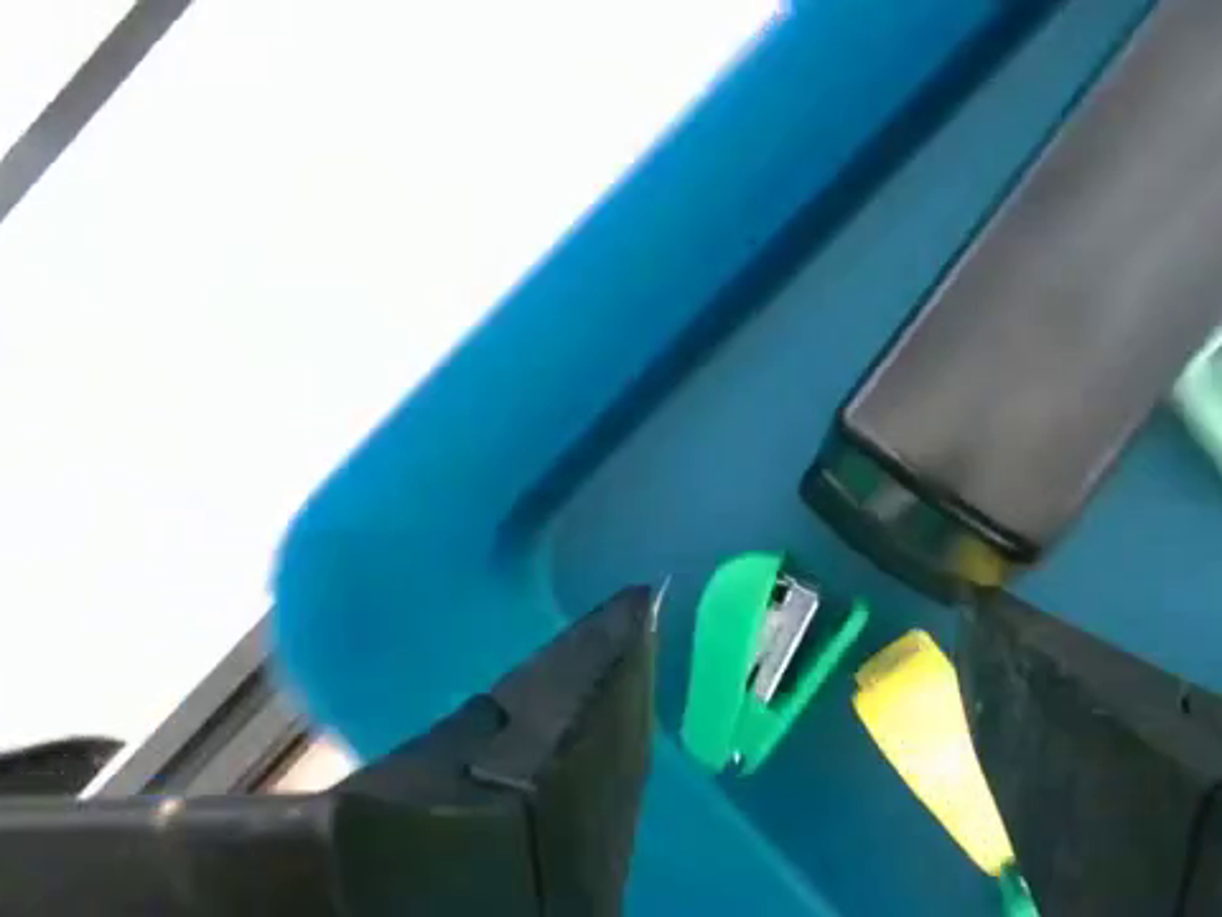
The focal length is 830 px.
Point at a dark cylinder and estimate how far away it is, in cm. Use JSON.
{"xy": [1098, 304], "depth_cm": 8.9}
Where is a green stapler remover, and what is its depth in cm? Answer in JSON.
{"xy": [754, 668], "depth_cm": 13.7}
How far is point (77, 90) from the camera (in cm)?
18.9
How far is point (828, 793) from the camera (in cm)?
15.0
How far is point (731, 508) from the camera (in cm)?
15.4
